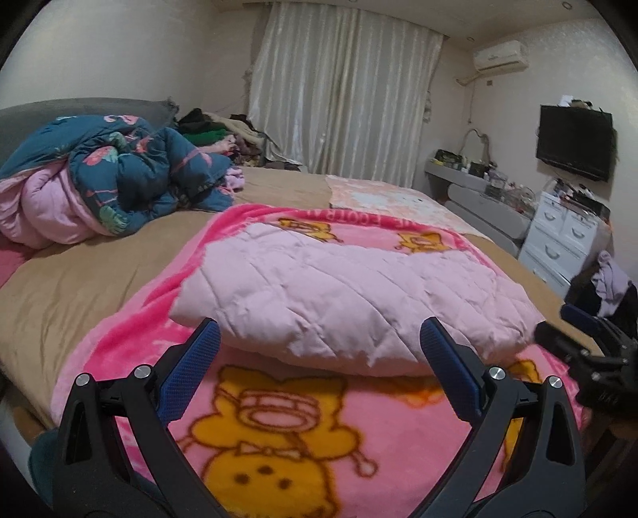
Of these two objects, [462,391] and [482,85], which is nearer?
[462,391]

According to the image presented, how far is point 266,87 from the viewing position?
2347 millimetres

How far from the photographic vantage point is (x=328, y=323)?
264mm

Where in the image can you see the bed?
[71, 279]

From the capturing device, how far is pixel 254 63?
2237 mm

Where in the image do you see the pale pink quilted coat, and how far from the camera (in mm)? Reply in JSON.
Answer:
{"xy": [351, 295], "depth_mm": 293}

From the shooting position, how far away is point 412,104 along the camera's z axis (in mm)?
2437

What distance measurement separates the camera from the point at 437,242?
0.790 meters

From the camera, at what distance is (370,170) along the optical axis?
9.402 ft

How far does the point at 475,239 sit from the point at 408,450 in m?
0.969

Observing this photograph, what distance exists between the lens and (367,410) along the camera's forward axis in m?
0.249

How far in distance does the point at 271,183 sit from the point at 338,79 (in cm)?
192.7

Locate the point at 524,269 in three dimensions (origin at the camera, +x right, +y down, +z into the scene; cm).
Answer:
(80.0, 6.4, 70.3)

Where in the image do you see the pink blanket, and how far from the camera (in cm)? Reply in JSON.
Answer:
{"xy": [278, 430], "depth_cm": 21.4}

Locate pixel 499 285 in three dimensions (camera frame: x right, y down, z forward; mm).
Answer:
(345, 62, 374)

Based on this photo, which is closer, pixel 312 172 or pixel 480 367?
pixel 480 367

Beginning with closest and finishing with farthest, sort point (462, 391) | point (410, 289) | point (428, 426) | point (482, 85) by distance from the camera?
point (462, 391) → point (428, 426) → point (410, 289) → point (482, 85)

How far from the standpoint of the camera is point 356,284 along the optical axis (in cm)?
31.1

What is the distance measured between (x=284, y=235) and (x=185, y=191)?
24.25 inches

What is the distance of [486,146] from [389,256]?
8.830ft
